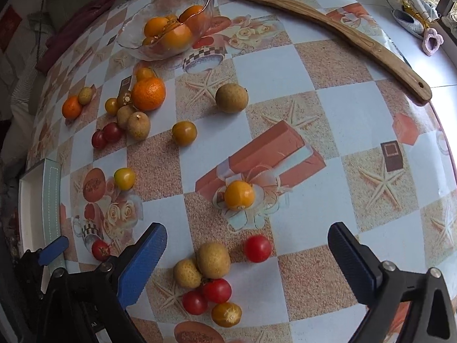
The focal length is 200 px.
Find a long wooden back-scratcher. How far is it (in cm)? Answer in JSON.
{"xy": [315, 18], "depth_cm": 16.3}
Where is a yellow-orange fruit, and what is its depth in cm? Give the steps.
Pixel: (239, 195)
Endpoints: (223, 196), (255, 193)
Size in the image = √((255 - 223)² + (196 - 193)²) = 32 px
Actual size ≈ 2.3 cm
Depth = focal length × actual size / size in the image = 200 × 2.3 / 32 = 14.4 cm
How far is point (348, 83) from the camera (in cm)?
15.4
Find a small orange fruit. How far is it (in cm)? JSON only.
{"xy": [226, 314], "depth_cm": 11.8}
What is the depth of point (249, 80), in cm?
17.2
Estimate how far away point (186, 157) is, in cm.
16.7
